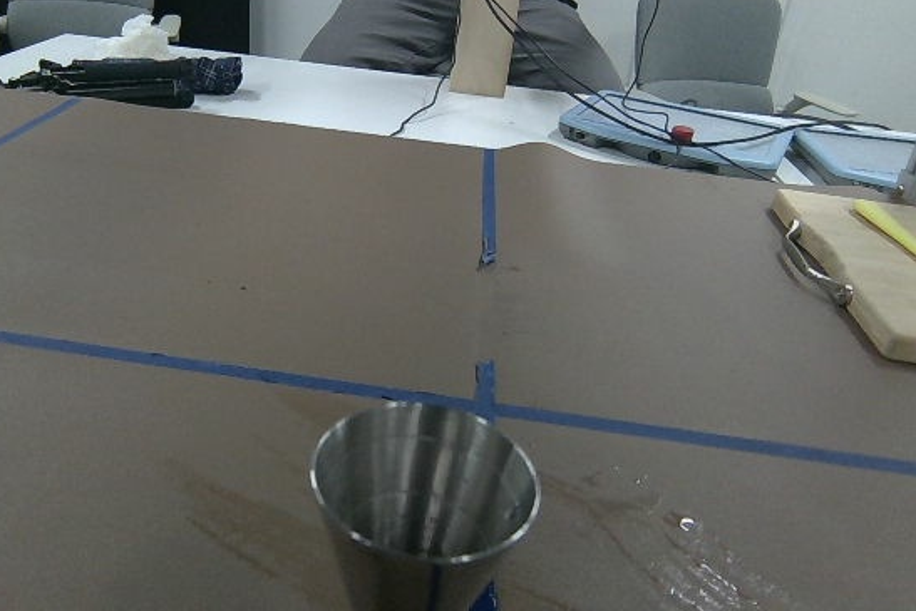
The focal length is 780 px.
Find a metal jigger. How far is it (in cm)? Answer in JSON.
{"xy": [424, 492], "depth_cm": 18.8}
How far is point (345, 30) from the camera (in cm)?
150.2
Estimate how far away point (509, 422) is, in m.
0.37
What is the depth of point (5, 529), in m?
0.29
